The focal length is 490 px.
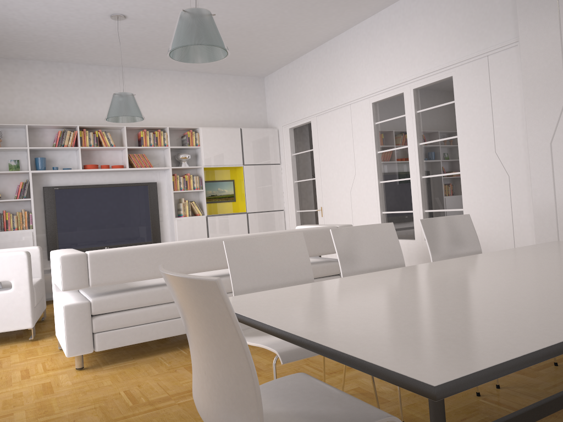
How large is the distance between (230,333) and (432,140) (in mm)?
5069

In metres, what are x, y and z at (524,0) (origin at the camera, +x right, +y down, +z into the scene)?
(2.21, -1.82, 4.44)

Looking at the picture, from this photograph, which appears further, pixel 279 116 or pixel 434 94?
pixel 279 116

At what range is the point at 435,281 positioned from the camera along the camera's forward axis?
2.01m

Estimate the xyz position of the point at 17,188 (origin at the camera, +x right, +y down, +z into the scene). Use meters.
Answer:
(-3.65, -0.17, 6.75)

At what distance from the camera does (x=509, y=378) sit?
9.13 ft

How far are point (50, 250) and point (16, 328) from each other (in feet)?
9.19

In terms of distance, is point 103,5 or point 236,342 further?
point 103,5

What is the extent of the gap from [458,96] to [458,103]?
6cm

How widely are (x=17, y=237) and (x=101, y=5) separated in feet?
10.9

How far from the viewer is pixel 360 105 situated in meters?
6.78

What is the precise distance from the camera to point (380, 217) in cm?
656

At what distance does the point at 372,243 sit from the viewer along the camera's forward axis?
9.56 feet

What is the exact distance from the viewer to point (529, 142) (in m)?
4.48

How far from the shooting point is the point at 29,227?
22.4 feet

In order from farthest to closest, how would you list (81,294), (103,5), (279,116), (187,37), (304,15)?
1. (279,116)
2. (304,15)
3. (103,5)
4. (81,294)
5. (187,37)

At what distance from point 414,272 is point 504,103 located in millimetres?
3307

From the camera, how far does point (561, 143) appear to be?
4.22 metres

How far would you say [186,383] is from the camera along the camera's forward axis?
3.09m

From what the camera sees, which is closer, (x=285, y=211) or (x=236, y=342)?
(x=236, y=342)

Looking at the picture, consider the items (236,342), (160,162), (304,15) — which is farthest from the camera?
(160,162)

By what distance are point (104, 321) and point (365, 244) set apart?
202cm

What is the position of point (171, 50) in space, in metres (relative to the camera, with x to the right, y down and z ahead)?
(-0.80, -1.08, 3.52)
